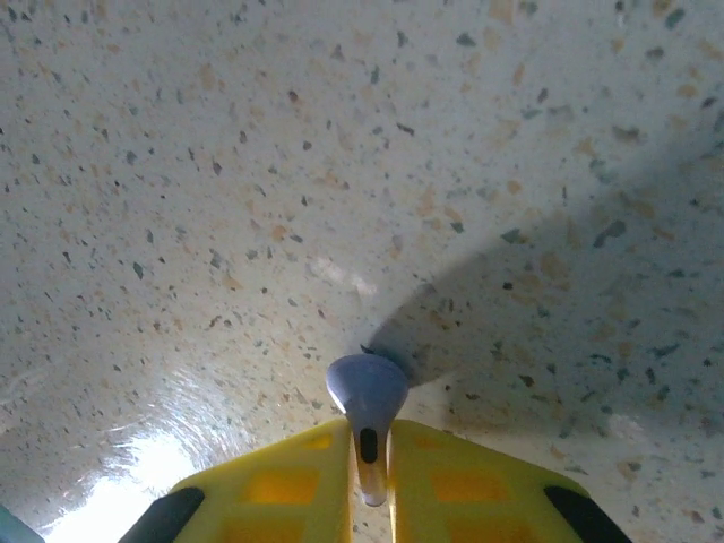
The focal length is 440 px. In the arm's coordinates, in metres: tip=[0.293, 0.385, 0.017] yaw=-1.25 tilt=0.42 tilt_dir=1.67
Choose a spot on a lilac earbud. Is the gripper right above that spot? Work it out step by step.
Lilac earbud: pixel (365, 391)
Spot straight below the gripper: (370, 440)
Offset right in the image ≈ 0.001 m
Offset up in the image ≈ 0.015 m
Image right, in the arm's axes = (cos(yaw), sin(yaw)) = (cos(-1.25), sin(-1.25)) = (0.315, -0.949)
Image up, in the arm's axes = (-sin(yaw), cos(yaw)) = (0.949, 0.315)
Move = offset right · image right + offset up · image up = 0.001 · (0.315, -0.949) + 0.015 · (0.949, 0.315) = (0.015, 0.004) m
Target = tip + move = (0.293, 0.385) + (0.015, 0.004) = (0.308, 0.389) m
Distance to move = √(0.015² + 0.004²) = 0.016 m
Lined up (within 0.02 m)? 0.016 < 0.02, so yes
